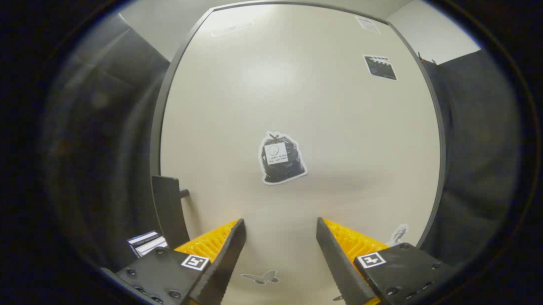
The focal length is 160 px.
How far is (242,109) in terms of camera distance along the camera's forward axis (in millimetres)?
158

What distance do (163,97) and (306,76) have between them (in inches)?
7.32

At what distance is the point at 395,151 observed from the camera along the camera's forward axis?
0.439ft

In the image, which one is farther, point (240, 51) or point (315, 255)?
point (240, 51)

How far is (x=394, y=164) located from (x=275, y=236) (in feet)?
0.482

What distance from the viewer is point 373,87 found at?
144 mm

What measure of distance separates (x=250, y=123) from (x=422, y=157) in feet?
0.654

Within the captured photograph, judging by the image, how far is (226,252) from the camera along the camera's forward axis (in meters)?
0.084

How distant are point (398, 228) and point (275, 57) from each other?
10.62 inches

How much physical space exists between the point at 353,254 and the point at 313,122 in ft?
0.426

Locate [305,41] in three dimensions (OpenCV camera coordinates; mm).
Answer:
(40, -166, 160)

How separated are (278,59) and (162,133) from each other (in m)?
0.174

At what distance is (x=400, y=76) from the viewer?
14.1 centimetres

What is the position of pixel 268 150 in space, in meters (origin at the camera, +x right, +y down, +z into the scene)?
(-0.003, -0.003, 0.150)

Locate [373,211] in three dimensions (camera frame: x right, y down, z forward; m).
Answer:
(0.101, 0.067, 0.130)

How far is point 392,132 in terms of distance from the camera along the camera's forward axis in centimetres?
13.6

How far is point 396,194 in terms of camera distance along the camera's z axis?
12.8cm

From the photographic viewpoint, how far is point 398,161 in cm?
13.2

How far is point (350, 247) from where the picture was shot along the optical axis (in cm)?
8.0
